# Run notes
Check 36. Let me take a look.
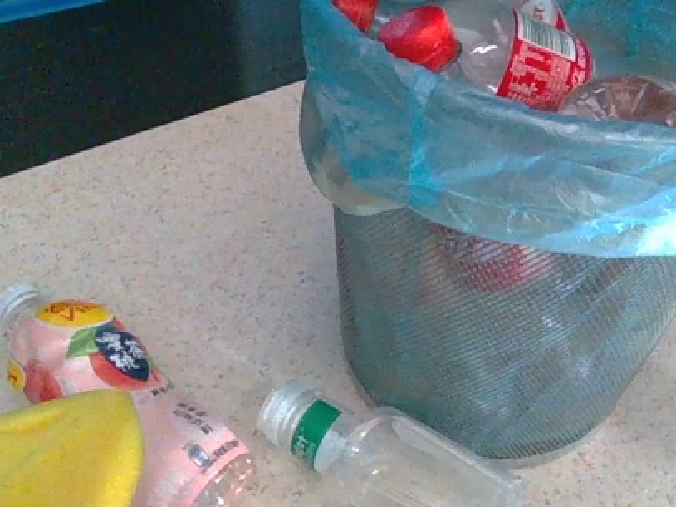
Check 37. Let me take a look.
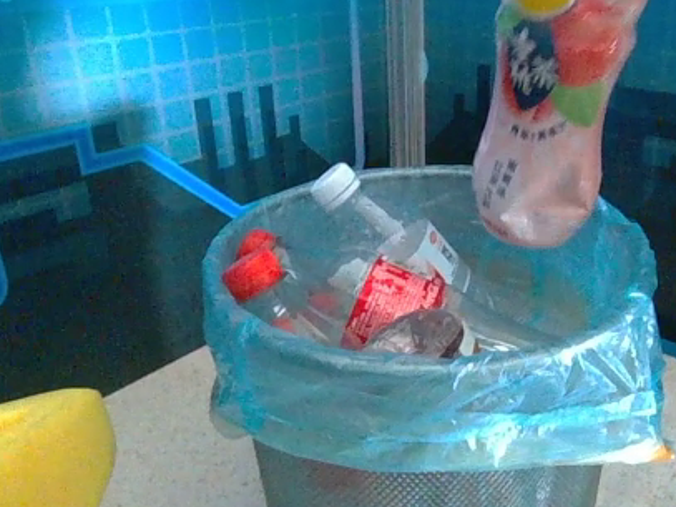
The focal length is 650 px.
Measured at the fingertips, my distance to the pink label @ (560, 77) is 22.5 centimetres.
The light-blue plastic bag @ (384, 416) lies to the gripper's left.
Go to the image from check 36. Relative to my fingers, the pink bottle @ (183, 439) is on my left.
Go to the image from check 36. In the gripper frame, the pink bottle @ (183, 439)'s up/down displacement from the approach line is 20.9 centimetres down.
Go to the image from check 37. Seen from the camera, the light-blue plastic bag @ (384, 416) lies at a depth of 27.3 centimetres.
